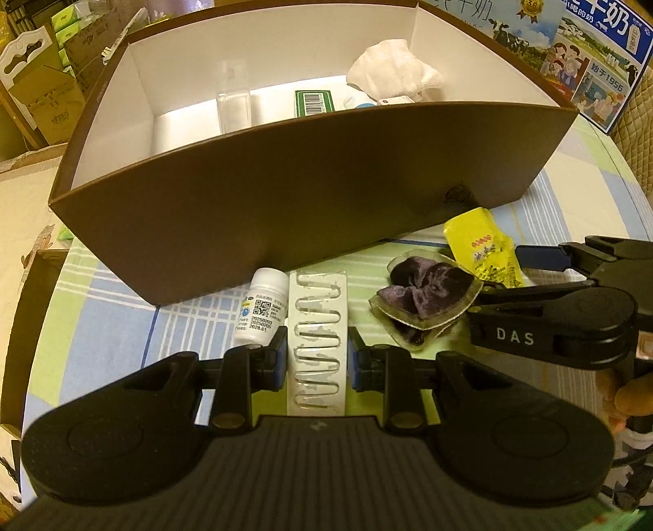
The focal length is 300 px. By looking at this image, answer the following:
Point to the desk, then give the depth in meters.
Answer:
(123, 326), 0.188 meters

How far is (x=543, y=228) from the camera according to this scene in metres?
0.241

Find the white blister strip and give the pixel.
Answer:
(317, 326)

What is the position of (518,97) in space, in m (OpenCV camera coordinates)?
(0.183, -0.150, 0.206)

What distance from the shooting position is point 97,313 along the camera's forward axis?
191 mm

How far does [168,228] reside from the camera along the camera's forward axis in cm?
13.4

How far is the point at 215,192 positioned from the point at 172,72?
0.252m

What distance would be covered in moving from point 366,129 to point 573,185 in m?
0.339

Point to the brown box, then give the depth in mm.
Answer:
(310, 196), 152 mm

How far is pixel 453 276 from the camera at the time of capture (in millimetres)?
172

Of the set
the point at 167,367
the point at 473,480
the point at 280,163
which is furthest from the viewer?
the point at 280,163

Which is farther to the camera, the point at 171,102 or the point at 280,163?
the point at 171,102

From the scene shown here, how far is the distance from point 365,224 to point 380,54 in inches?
9.21

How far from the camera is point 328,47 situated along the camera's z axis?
0.299 m

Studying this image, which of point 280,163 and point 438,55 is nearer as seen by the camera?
point 280,163

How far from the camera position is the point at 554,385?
169 mm

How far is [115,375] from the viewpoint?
169mm

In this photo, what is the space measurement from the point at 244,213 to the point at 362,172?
62 mm

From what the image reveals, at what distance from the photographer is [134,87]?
22.7cm

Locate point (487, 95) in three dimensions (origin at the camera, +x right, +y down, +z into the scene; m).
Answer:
(0.171, -0.168, 0.242)
